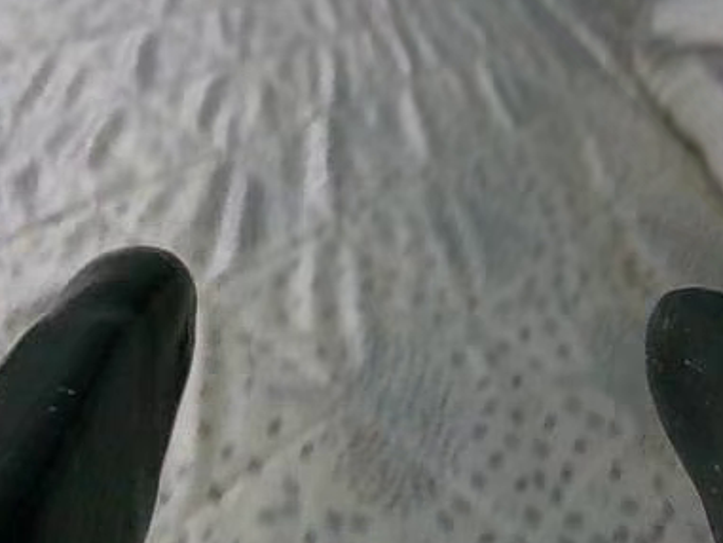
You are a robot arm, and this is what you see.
The point at x=572, y=19 is how far from the camera?

762 millimetres.

Say the depth of the point at x=670, y=99.

598 millimetres.

Which object has the greater depth, the point at x=630, y=109 or the point at x=615, y=519?

The point at x=630, y=109.

Camera-to-point at x=29, y=80 range?

547 millimetres.

Find the depth of the point at x=52, y=369.

70 millimetres.

what is distance of the point at x=344, y=111 to the camera

571 millimetres.

